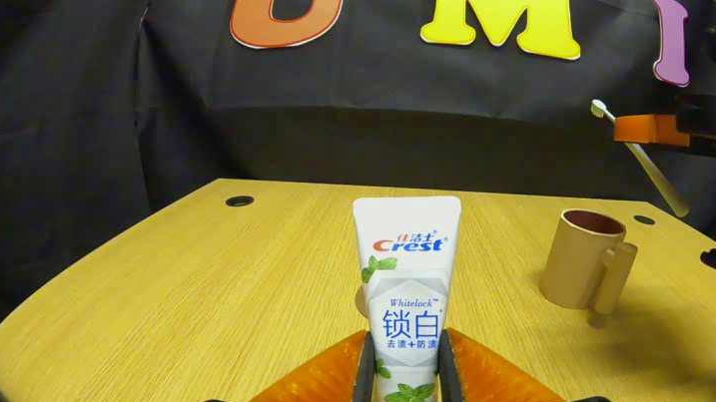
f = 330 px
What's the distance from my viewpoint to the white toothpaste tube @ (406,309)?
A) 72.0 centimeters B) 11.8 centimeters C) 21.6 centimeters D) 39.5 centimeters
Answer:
B
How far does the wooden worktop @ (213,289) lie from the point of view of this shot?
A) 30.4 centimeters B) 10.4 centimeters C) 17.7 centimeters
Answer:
A
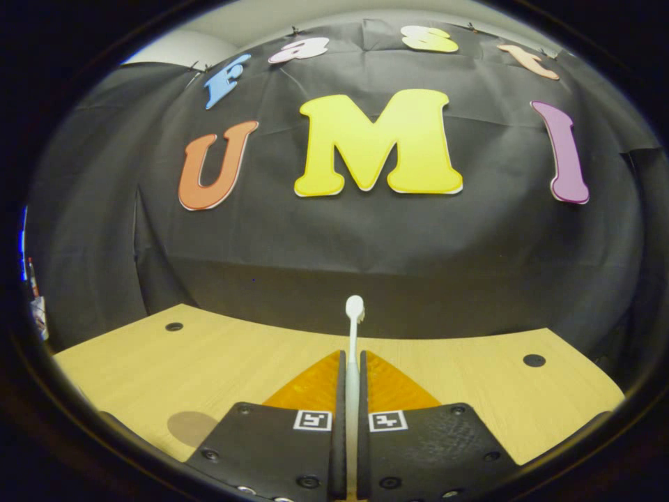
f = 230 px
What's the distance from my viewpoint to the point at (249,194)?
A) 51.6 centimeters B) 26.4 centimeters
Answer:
A
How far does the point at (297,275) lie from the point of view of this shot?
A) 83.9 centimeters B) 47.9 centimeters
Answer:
B
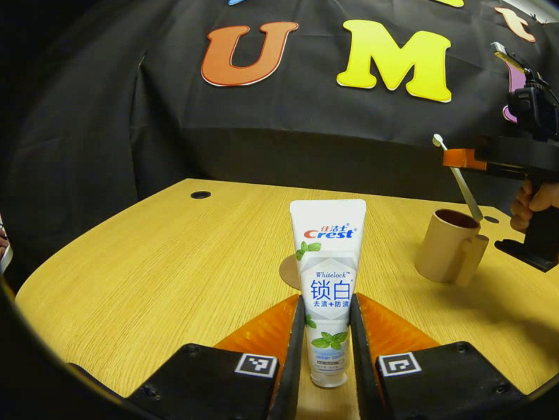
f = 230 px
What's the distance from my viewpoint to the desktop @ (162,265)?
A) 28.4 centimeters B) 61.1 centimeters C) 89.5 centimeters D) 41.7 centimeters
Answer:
A
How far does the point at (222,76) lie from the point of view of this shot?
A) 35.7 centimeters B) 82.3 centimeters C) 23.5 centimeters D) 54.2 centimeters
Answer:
D
